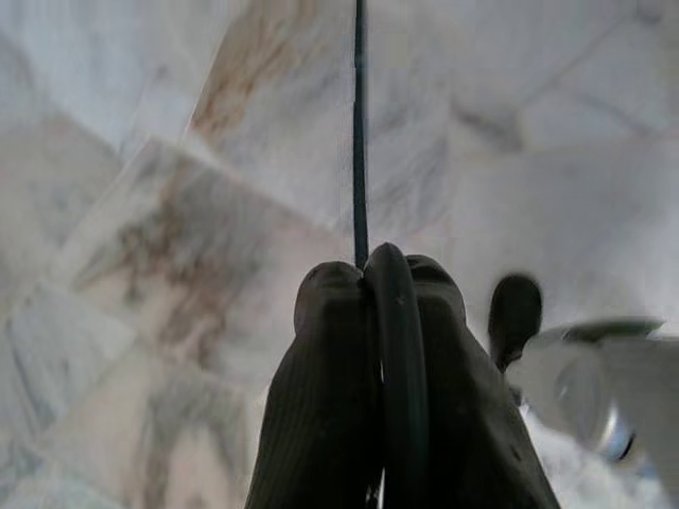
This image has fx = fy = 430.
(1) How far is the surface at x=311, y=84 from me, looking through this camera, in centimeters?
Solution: about 66.2 centimeters
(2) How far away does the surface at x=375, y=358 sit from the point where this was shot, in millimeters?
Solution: about 67 millimeters
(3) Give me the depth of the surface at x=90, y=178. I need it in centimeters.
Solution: about 72.5 centimeters
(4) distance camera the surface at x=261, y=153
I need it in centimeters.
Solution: about 67.8 centimeters
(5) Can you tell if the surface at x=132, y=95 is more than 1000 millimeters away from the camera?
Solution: no
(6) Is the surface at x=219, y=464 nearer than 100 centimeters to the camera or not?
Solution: yes
